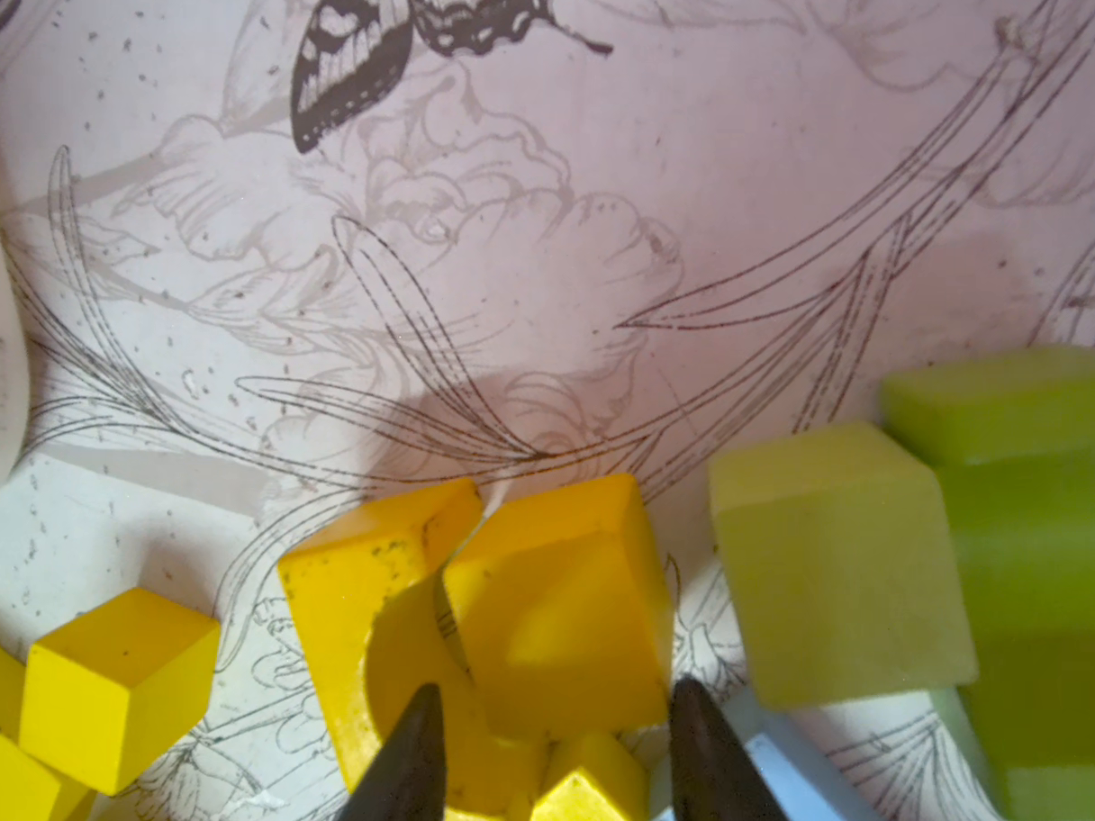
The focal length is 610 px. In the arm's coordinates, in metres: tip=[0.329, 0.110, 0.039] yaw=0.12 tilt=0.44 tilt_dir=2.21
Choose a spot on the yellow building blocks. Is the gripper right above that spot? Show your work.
Yellow building blocks: pixel (557, 583)
Going straight down, the gripper lands at: (561, 717)
Error right in the picture ≈ 0.000 m
Error up in the picture ≈ 0.021 m
Picture right, in the arm's axes = (cos(yaw), sin(yaw)) = (cos(0.12), sin(0.12)) = (0.993, 0.120)
Picture up, in the arm's axes = (-sin(yaw), cos(yaw)) = (-0.120, 0.993)
Move = error right * picture right + error up * picture up = 0.000 * (0.993, 0.120) + 0.021 * (-0.120, 0.993) = (-0.003, 0.021) m
Target = tip + move = (0.329, 0.110) + (-0.003, 0.021) = (0.326, 0.131) m
Distance to move = sqrt((-0.003)^2 + 0.021^2) = 0.021 m
Lined up (within 0.02 m)? 0.021 >= 0.02, so no
